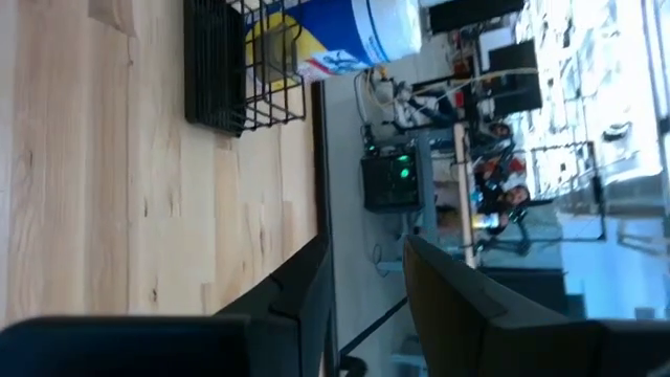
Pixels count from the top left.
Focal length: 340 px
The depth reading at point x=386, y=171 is 10.2 feet.
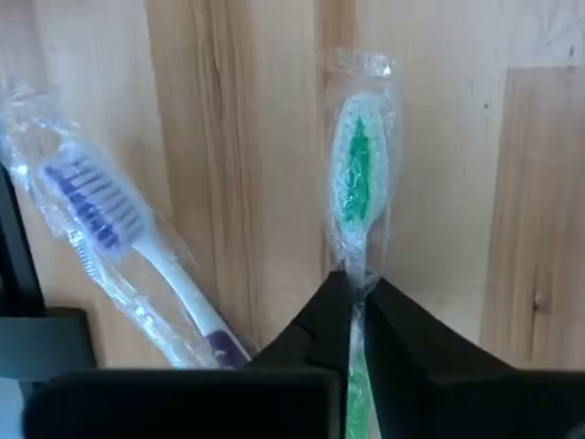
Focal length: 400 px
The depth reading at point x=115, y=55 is 0.3 feet.
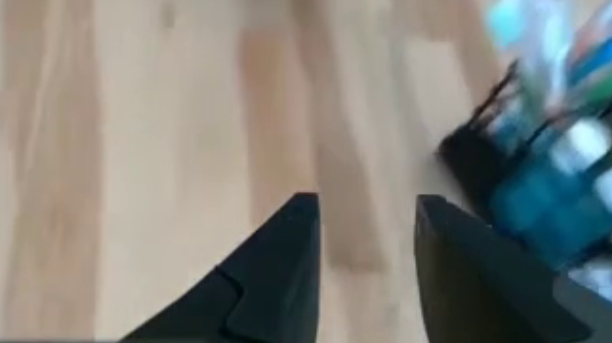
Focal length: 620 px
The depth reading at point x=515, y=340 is 0.2 feet.
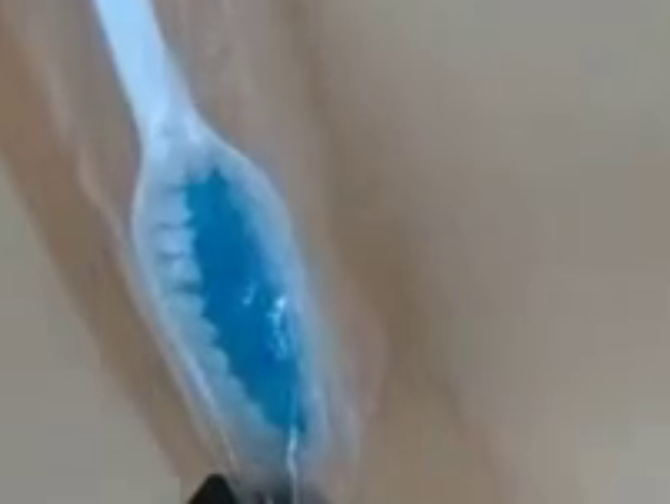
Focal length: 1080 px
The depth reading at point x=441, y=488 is 0.4 feet.
